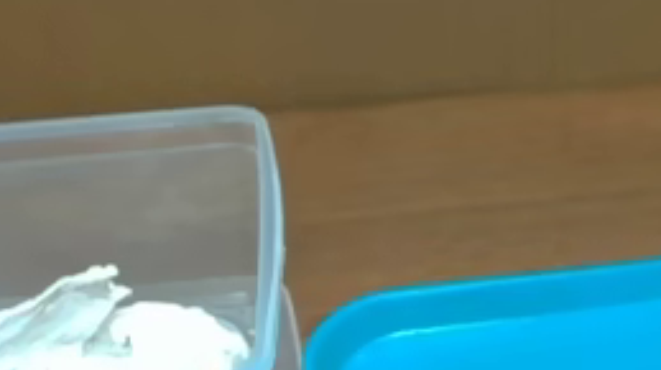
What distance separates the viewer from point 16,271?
0.40 meters

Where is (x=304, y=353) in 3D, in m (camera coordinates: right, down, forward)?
(-0.011, 0.077, 0.382)

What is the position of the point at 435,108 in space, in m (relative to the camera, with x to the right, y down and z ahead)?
(0.079, -0.057, 0.617)

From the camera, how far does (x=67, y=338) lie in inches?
13.16

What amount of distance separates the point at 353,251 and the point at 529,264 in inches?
3.76

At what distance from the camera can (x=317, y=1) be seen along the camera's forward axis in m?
0.60

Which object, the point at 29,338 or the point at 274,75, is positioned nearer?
the point at 29,338

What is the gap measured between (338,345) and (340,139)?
233mm

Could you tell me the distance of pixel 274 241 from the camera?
0.902ft

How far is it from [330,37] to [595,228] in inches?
9.86

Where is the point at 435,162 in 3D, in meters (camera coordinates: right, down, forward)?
(0.070, -0.015, 0.542)

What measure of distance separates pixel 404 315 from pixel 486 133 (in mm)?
223

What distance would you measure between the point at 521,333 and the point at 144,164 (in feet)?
0.61

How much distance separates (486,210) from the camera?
1.580ft

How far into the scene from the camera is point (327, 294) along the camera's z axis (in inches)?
16.64

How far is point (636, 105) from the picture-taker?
597 millimetres

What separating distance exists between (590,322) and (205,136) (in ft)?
0.64

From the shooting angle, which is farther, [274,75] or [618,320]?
[274,75]

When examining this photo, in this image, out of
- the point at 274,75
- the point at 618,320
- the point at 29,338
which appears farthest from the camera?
the point at 274,75

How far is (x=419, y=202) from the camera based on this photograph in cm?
49.6

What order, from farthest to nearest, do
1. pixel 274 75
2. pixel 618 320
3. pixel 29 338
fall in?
pixel 274 75 → pixel 618 320 → pixel 29 338

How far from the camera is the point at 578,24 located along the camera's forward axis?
0.61 m
